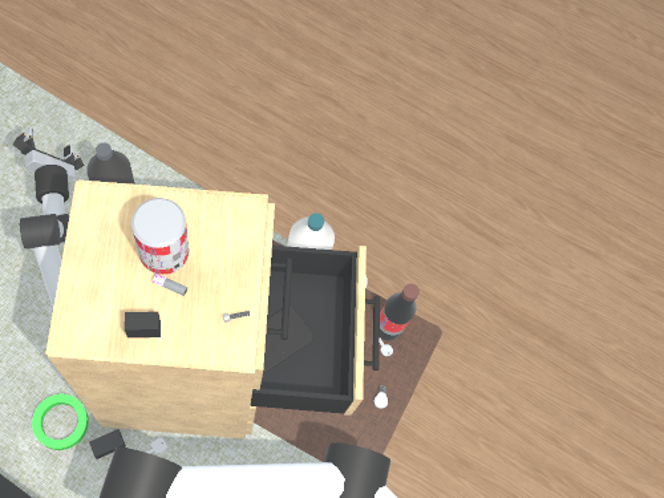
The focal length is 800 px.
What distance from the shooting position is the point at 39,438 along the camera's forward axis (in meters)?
1.54

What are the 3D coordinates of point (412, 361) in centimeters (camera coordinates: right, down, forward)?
(16.9, 24.0, 172.7)

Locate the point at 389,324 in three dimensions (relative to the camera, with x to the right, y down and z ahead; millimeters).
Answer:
(116, 154, 1650)

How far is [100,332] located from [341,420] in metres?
0.69

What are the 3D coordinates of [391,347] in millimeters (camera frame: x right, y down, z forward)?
(125, 210, 1730)

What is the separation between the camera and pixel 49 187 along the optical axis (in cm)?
151.8

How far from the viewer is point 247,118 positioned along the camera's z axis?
288.5 cm

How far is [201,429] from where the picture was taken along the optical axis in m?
1.55

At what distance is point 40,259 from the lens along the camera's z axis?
137.6cm

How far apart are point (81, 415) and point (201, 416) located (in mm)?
307

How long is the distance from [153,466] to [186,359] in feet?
0.63

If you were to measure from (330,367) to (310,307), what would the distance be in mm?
114

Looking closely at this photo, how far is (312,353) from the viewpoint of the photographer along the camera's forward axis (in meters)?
1.42

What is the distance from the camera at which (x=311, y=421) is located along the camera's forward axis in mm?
1650

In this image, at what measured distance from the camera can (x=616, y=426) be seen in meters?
2.61

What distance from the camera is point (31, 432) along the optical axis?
156.5 centimetres
